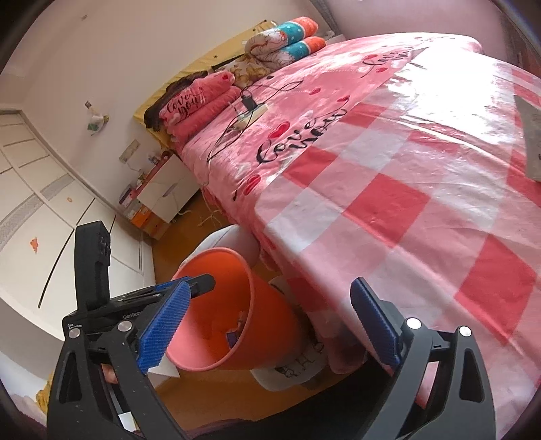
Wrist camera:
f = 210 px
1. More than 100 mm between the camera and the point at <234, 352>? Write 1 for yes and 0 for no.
1
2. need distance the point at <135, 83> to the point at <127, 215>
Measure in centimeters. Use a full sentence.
Between the point at <135, 83> and the point at <127, 215>, the distance is 126 cm.
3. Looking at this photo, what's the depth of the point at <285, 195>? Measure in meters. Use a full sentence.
The estimated depth of the point at <285, 195> from the camera is 0.22 m.
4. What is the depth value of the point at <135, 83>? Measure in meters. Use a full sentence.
The point at <135, 83> is at a depth of 1.30 m.
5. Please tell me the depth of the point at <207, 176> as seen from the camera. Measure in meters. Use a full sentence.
The distance between the lens and the point at <207, 176> is 0.78 m.
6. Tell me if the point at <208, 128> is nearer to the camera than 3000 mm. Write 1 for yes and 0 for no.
1
